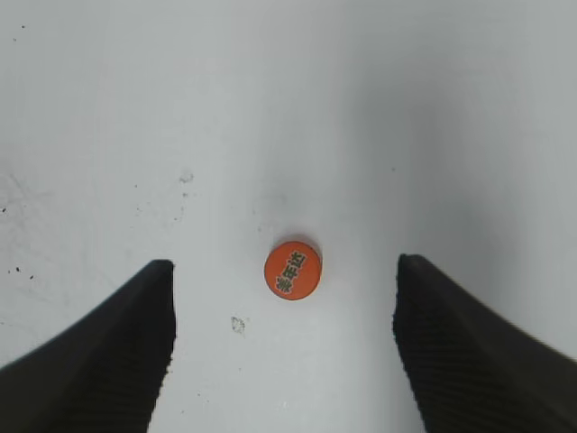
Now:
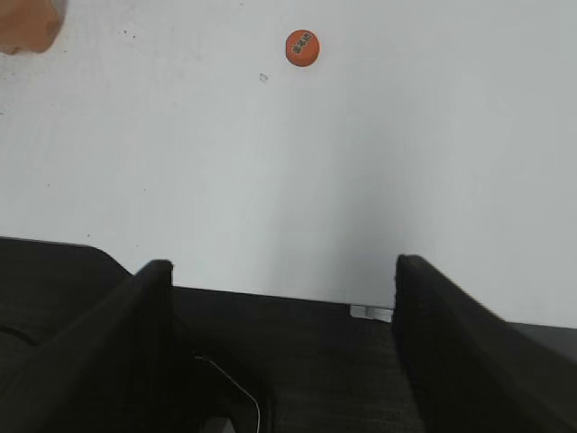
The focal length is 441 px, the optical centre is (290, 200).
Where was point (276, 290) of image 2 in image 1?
out of view
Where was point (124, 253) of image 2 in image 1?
out of view
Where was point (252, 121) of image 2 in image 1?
[232, 404]
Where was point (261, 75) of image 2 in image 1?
[233, 320]
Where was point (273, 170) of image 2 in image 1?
out of view
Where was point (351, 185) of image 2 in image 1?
out of view
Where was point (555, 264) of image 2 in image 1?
out of view
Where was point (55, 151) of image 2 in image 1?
out of view
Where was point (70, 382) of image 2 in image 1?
on the gripper
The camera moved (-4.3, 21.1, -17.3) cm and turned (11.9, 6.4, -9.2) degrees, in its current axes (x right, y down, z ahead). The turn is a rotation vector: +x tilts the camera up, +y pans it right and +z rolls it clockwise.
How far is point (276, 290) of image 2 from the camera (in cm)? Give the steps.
Same point in image 1: out of view, so can't triangulate
Depth ~ 34.0 cm
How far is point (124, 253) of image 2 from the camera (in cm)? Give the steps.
Same point in image 1: out of view, so can't triangulate
Depth ~ 34.7 cm
